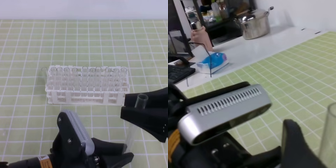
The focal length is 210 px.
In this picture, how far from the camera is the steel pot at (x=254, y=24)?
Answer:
It's 4.7 ft away.
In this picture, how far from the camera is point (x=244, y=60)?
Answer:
It's 3.7 ft away.
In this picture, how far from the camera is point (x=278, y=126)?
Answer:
It's 1.8 ft away.
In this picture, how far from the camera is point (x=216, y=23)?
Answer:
It's 6.6 ft away.
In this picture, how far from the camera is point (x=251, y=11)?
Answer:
It's 5.0 ft away.
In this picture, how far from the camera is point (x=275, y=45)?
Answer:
It's 4.0 ft away.
